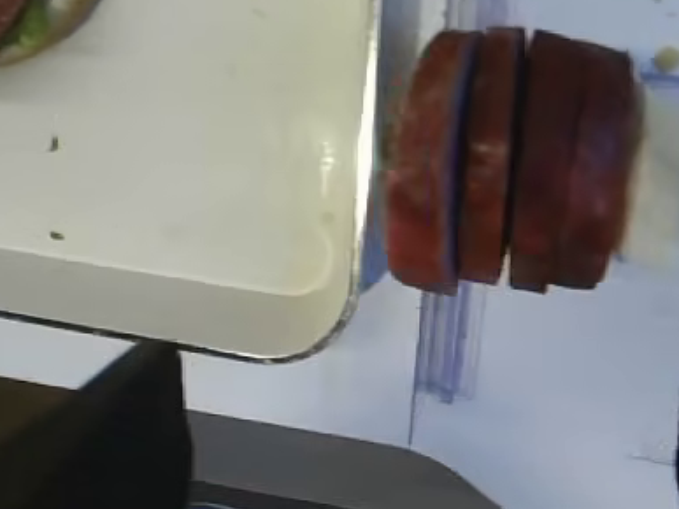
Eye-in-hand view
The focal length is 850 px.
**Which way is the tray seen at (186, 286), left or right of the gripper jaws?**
left

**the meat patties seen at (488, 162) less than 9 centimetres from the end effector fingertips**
yes

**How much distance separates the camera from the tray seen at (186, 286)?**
27.1 centimetres

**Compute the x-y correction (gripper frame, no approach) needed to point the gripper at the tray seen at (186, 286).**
left: 7.7 centimetres and down: 5.9 centimetres

